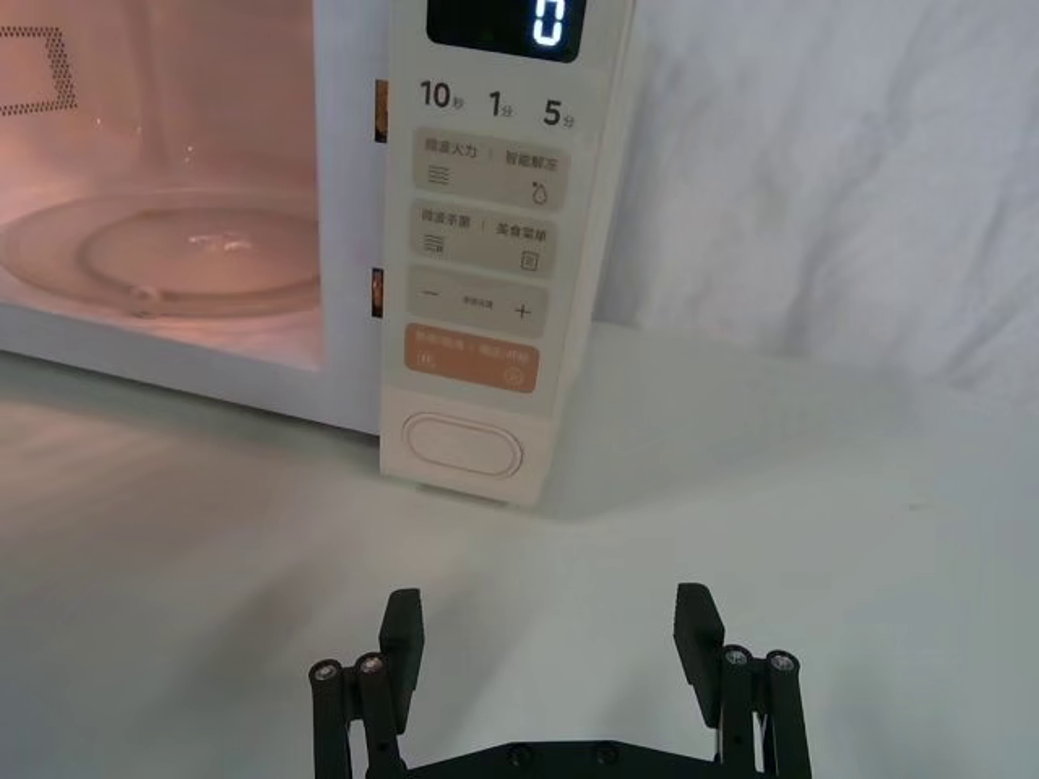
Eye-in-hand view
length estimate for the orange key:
6 centimeters
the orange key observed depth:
27 centimeters
